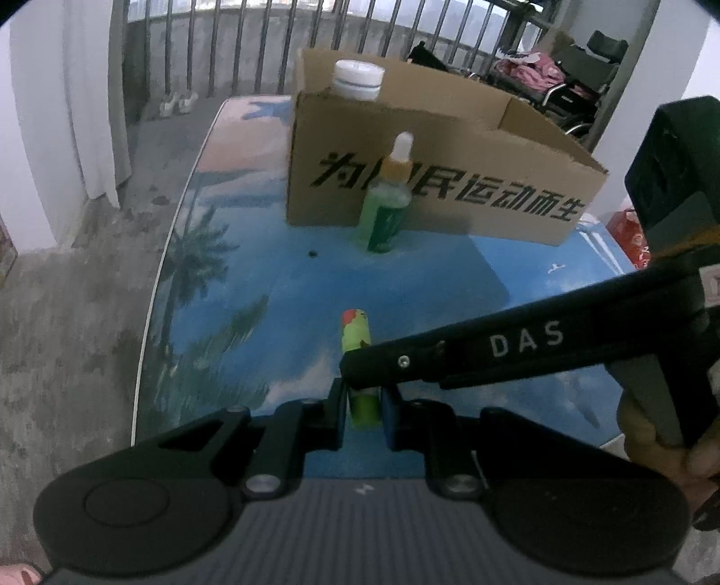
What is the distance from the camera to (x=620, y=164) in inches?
39.57

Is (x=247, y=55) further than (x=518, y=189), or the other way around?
(x=247, y=55)

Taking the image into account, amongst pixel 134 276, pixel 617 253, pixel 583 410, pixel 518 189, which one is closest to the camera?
pixel 583 410

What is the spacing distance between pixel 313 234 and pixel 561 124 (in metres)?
1.694

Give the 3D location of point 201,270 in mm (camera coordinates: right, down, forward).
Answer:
(-118, -27, 225)

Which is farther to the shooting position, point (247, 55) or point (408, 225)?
point (247, 55)

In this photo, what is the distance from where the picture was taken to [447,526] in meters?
0.047

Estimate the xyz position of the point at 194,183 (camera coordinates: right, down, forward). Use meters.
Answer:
(-0.167, -0.124, 0.289)

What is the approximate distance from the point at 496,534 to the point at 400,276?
0.738 feet

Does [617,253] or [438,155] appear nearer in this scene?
[438,155]

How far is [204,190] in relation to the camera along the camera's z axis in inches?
11.20

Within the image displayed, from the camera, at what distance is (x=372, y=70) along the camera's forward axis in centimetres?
28.4

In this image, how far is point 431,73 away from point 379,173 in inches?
9.72

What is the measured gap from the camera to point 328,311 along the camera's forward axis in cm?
22.6

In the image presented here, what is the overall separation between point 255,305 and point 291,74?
2133 mm

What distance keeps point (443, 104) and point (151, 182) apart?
1.124m

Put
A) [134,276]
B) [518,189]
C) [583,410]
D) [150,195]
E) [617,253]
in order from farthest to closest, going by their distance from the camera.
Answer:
1. [150,195]
2. [134,276]
3. [617,253]
4. [518,189]
5. [583,410]

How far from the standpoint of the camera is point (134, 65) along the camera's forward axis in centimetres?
130.7

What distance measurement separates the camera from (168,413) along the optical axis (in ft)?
0.523

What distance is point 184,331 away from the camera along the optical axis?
193 millimetres

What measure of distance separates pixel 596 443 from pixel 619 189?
137.6 cm

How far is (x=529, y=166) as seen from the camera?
0.246 meters

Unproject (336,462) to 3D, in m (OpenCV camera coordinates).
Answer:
(-0.014, 0.083, 0.165)
